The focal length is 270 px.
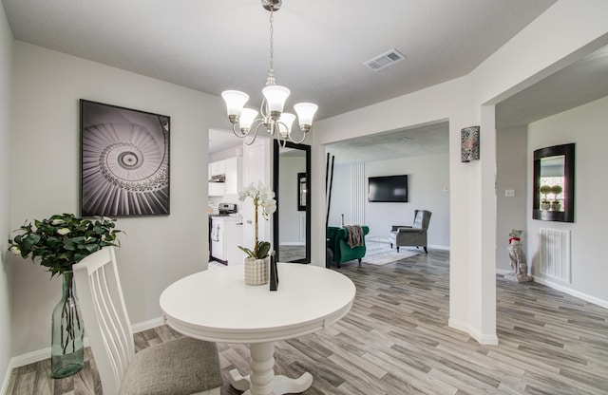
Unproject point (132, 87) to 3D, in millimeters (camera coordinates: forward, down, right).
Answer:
(2564, -1051, -1643)

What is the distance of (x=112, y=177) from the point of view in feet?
7.95

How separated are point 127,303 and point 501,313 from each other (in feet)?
12.8

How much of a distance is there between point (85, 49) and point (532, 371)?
427 cm

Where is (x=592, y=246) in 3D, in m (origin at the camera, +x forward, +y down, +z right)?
(3.37, 0.62, 3.63)

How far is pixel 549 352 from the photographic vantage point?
2.23m

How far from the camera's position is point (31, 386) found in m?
1.81

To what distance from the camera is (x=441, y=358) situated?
2139 millimetres

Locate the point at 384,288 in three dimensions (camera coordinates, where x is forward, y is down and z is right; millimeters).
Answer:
(3871, 1312, 1161)

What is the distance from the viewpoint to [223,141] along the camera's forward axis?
5434mm

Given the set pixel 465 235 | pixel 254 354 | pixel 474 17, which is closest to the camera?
pixel 254 354

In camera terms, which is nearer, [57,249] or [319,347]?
[57,249]

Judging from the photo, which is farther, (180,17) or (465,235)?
(465,235)

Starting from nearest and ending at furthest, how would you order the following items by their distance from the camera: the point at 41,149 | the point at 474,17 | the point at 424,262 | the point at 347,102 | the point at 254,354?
the point at 254,354
the point at 474,17
the point at 41,149
the point at 347,102
the point at 424,262

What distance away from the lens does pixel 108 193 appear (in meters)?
2.41

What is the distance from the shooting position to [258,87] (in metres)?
2.87

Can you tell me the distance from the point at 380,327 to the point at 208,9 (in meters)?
3.01

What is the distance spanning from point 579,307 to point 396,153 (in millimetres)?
4631

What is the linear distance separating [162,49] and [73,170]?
49.9 inches

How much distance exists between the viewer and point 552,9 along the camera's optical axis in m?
1.65

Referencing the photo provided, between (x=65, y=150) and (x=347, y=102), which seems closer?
(x=65, y=150)

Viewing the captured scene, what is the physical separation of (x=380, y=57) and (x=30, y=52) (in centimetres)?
281

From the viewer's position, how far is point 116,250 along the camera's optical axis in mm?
2473
